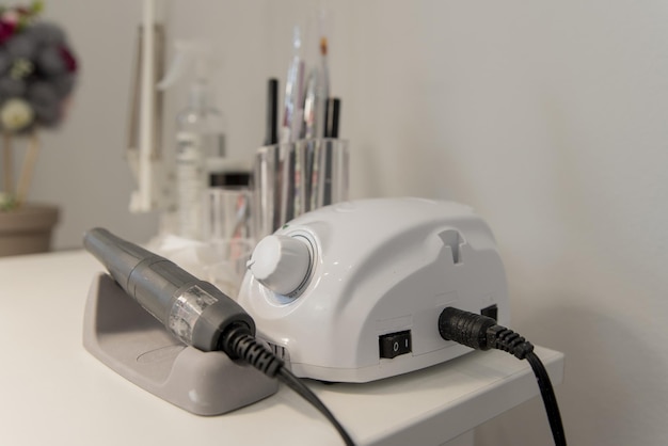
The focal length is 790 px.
Depth to the gray handpiece, please. (in cm) No need to be exact. Use a full sentence. The gray handpiece sits 46 centimeters from the camera.
Depth-wise, which is further back, the gray plastic stand seen at (164, 356) or the pump bottle seen at (194, 136)? Use a full sentence. Ranking the gray plastic stand seen at (164, 356) and the pump bottle seen at (194, 136) by depth, the farther comes out as the pump bottle.
Depth check: is the white plastic casing in front of the bottle pump nozzle from the camera's point of view? True or false? True.
Can you tell how far the spot at (377, 14) is from the camera? (in cm) No need to be exact. Use a full sentence. The depth of the spot at (377, 14) is 75 centimeters.
How far does the camera sit from the spot at (16, 85)? (in cm) No need to be exact. Use a full sentence. The camera is separated from the spot at (16, 85) by 97 centimeters.
From where this photo was taken, how far away is the spot at (463, 136)? (in cm) No need to be exact. Use a full sentence. Along the camera's viewing axis, the spot at (463, 136) is 67 centimeters out.
Between the gray handpiece seen at (169, 290) and the gray plastic stand seen at (164, 356), how far is it? (in cm) No need to be exact. Use a full sentence. A straight line from the gray plastic stand seen at (164, 356) to the gray handpiece seen at (169, 290) would be 5 centimeters long.
